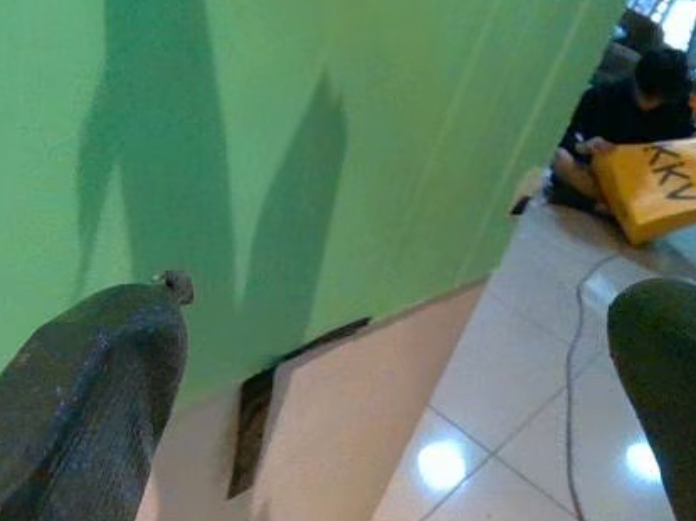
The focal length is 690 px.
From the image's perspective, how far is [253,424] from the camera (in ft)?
1.328

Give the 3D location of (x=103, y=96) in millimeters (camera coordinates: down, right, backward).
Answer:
(-49, -72, -202)

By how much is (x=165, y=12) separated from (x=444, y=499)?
0.983 m

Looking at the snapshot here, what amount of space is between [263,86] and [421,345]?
1.143ft

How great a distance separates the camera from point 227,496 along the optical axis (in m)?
0.438

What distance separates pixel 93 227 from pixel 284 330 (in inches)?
6.57

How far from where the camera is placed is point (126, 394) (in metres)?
0.077

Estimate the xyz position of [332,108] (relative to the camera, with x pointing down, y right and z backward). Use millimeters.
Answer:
(-66, -7, -297)

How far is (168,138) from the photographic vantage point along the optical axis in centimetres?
23.2

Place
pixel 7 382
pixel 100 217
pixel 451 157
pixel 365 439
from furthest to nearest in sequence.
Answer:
pixel 365 439, pixel 451 157, pixel 100 217, pixel 7 382

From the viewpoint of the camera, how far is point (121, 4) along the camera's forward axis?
19.0 centimetres

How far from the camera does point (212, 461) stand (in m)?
0.401

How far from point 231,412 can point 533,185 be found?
12.44 inches

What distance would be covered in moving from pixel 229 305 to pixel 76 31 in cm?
16.0

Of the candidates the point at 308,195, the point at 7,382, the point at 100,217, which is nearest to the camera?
the point at 7,382

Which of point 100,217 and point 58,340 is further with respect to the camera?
point 100,217

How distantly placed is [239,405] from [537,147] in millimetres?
296

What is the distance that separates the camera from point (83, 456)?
0.067 metres

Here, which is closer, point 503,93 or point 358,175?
point 358,175

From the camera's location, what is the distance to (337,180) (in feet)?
1.088

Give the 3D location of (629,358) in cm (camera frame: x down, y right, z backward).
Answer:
(1.4, 4.0, -9.7)

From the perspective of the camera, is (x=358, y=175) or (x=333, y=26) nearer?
(x=333, y=26)

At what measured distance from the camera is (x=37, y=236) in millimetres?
210
